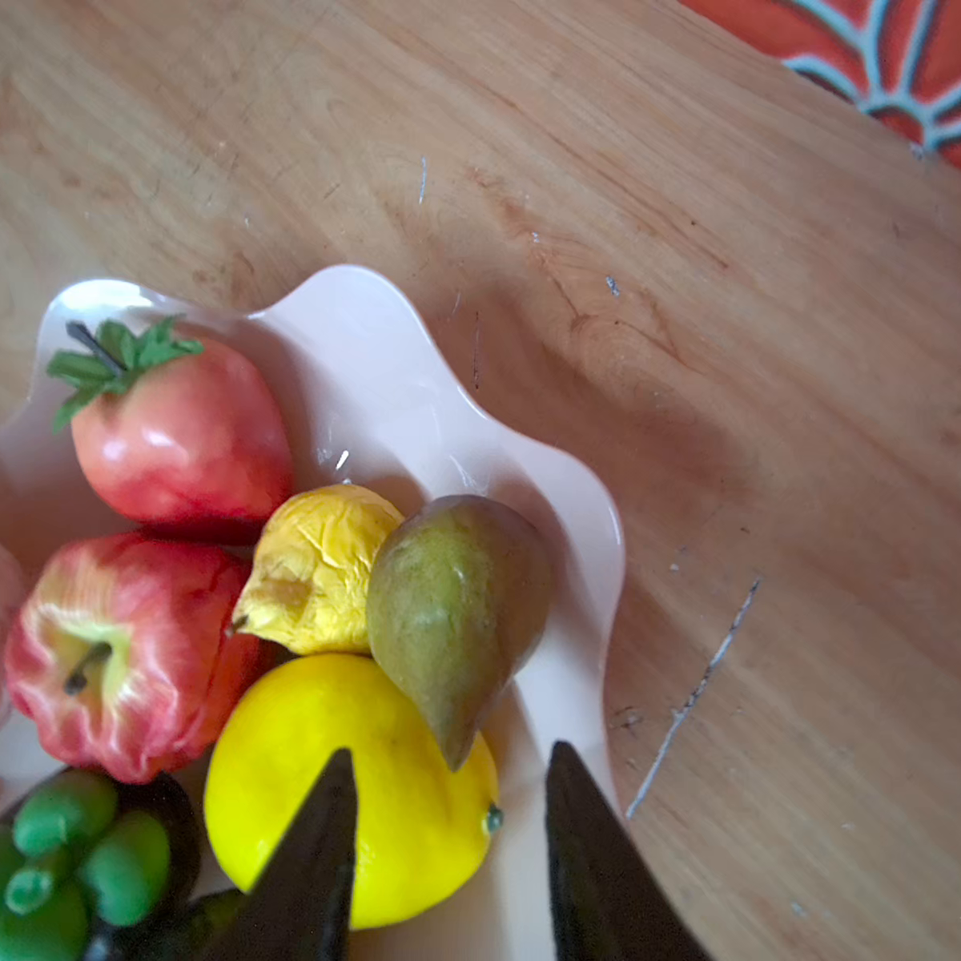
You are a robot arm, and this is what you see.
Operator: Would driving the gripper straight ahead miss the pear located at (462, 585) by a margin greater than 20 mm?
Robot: No.
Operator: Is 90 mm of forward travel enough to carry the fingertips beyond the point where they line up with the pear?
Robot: Yes.
